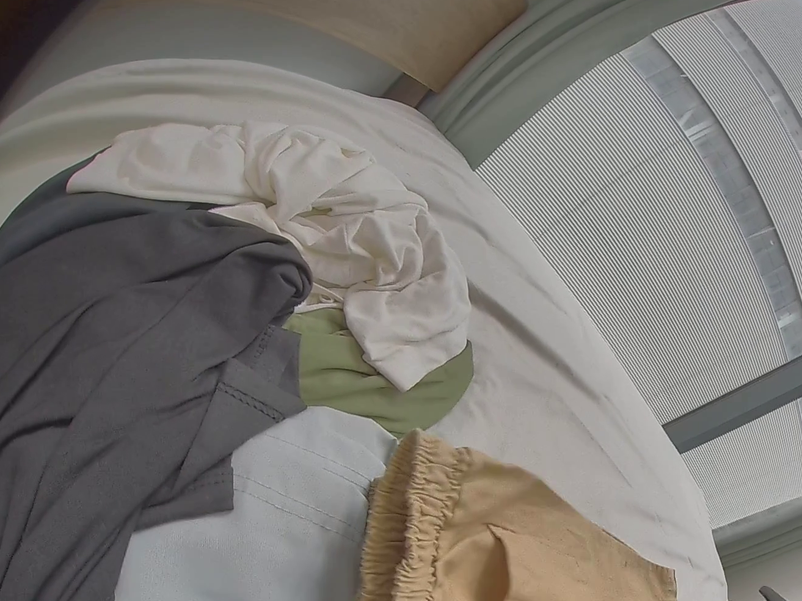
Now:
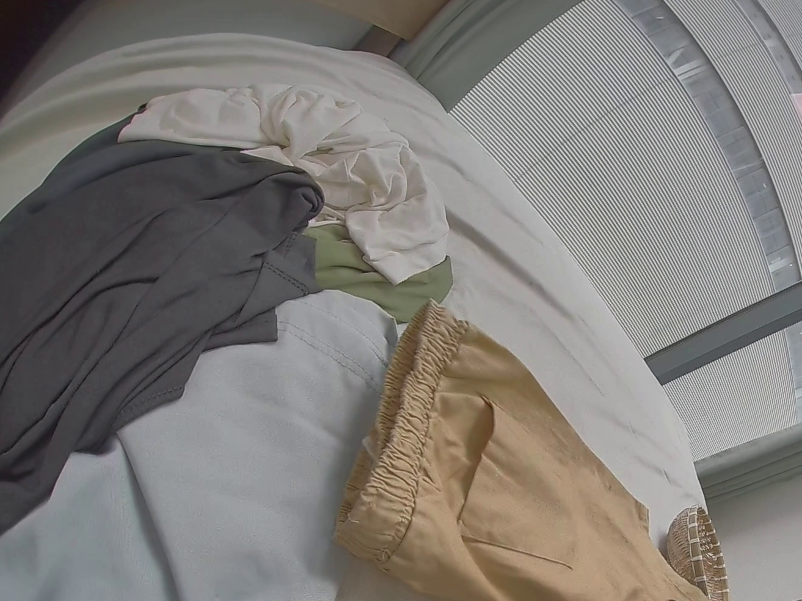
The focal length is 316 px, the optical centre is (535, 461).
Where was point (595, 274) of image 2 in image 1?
[615, 342]
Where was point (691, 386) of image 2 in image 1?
[707, 455]
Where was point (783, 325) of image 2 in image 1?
[799, 393]
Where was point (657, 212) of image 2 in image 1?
[678, 280]
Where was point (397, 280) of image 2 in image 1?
[406, 385]
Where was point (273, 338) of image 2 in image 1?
[227, 506]
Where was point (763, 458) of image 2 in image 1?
[781, 525]
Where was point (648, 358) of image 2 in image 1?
[667, 427]
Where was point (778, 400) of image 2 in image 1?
[797, 467]
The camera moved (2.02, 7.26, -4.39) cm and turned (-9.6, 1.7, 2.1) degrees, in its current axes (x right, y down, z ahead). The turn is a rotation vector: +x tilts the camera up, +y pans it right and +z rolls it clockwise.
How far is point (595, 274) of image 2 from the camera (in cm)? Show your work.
Match in image 1: (615, 342)
Lens distortion: too large to triangulate
Depth by eye ≈ 113.3 cm
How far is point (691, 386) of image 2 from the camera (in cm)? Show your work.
Match in image 1: (707, 455)
Lens distortion: too large to triangulate
Depth by eye ≈ 143.5 cm
